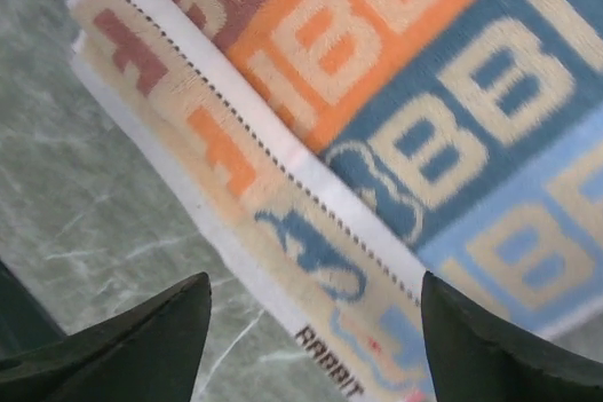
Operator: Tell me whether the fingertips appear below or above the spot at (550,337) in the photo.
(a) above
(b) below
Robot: a
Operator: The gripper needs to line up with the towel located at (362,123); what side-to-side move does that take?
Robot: right 19 mm
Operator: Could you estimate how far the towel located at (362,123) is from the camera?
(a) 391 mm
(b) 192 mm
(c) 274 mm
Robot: b
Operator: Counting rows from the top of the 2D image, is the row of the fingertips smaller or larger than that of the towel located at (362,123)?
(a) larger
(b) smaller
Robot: a
